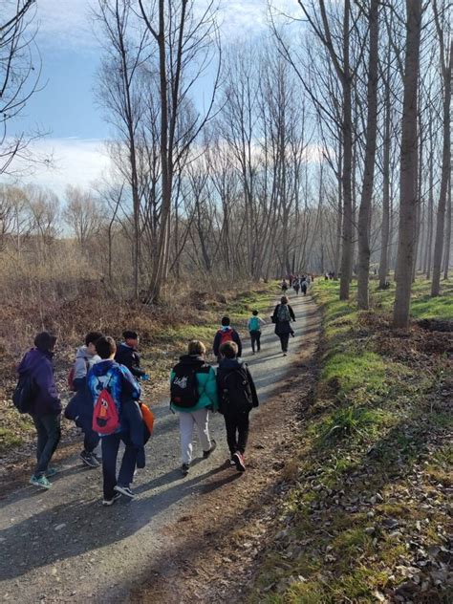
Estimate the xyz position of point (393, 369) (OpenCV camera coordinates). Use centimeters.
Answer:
(334, 135, 819)

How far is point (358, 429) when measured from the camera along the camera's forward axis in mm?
5531

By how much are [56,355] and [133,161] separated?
10652mm

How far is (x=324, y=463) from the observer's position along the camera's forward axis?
507cm

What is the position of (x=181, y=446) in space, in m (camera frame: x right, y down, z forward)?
(-0.66, 2.11, 5.96)

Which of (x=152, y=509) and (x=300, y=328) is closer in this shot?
(x=152, y=509)

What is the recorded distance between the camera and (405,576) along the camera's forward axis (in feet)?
9.80

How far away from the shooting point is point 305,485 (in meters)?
4.76

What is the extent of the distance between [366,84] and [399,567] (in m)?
16.8

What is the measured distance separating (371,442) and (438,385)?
2.55 meters

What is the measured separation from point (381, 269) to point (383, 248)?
14.6 ft

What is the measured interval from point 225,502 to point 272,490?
0.62 meters

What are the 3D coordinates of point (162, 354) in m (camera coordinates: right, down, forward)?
(-1.83, 1.50, 11.74)

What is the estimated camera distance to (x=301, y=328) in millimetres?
17453

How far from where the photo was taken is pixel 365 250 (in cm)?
1634

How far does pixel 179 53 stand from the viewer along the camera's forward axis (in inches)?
614

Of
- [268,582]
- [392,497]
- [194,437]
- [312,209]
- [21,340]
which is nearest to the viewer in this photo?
[268,582]

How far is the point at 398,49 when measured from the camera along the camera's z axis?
45.6 ft

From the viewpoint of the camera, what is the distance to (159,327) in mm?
13734

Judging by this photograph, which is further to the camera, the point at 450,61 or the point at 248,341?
the point at 450,61

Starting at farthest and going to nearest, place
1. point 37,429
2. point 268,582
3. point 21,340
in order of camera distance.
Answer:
point 21,340, point 37,429, point 268,582

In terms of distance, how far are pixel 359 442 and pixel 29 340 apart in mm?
8682

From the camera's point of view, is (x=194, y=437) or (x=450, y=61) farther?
(x=450, y=61)
